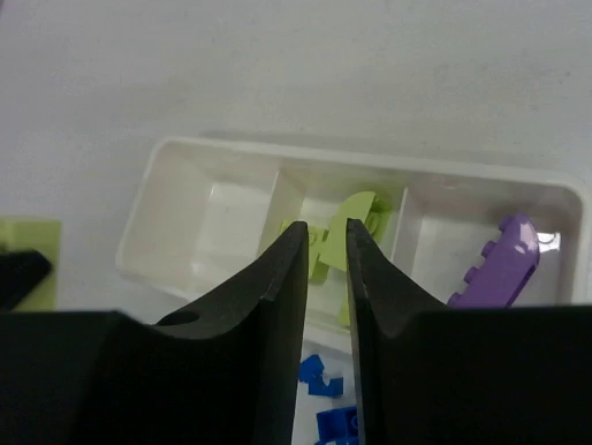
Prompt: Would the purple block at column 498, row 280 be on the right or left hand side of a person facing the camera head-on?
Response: Left

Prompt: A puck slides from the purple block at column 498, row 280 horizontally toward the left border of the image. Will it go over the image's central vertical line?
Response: Yes

